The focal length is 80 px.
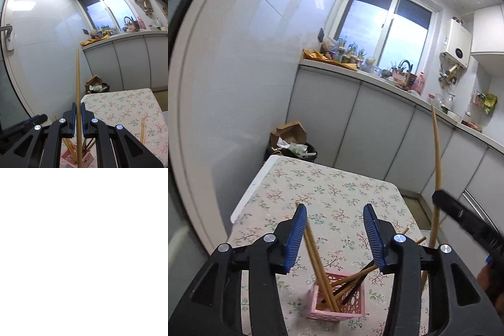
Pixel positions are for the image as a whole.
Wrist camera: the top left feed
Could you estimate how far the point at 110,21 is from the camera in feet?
3.77

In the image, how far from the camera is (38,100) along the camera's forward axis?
0.47 m

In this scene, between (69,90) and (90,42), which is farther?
(90,42)

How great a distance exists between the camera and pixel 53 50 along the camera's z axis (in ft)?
2.00

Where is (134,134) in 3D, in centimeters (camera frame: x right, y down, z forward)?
(22.7, 21.8, 24.5)

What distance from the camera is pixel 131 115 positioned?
348 mm

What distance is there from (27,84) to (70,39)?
2.417 ft

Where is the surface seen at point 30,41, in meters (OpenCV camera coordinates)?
(-0.385, -0.318, 0.423)

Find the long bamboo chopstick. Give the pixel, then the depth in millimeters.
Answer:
(78,90), 141 millimeters

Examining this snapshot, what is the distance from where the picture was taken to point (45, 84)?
0.53 metres

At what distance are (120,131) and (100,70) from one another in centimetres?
101.5

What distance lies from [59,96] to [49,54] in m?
0.35

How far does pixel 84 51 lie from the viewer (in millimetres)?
1014

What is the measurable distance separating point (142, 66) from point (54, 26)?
1064mm

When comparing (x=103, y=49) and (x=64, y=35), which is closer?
(x=64, y=35)

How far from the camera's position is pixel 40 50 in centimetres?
50.1

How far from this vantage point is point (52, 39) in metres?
0.60

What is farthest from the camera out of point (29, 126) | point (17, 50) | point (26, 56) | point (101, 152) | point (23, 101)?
point (26, 56)
